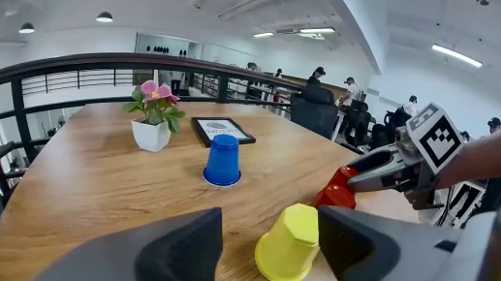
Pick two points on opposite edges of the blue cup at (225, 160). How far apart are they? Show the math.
Physical size ≈ 5.2 cm
Edges: (207, 160), (237, 160)
Size in the image = 237 - 207 = 30 px
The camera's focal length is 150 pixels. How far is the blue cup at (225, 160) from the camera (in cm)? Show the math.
Depth = focal length × physical size / size in the image = 150 × 5.2 / 30 = 26.0 cm
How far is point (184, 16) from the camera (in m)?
3.689
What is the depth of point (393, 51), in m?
3.053
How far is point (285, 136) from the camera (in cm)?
57.6
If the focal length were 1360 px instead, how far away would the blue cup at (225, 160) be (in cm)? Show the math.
Depth = focal length × physical size / size in the image = 1360 × 5.2 / 30 = 235.7 cm
